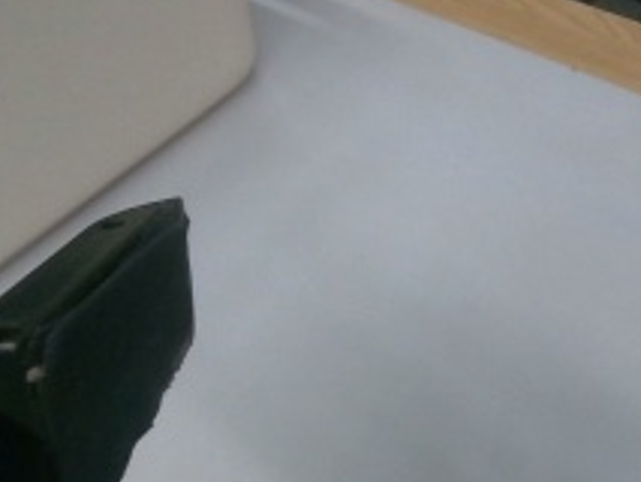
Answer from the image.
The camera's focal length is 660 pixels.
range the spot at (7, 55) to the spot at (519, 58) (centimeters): 27
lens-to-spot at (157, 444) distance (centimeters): 27
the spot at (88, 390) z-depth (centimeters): 7
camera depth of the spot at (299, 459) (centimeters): 26
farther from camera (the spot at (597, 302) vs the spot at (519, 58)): spot at (519, 58)
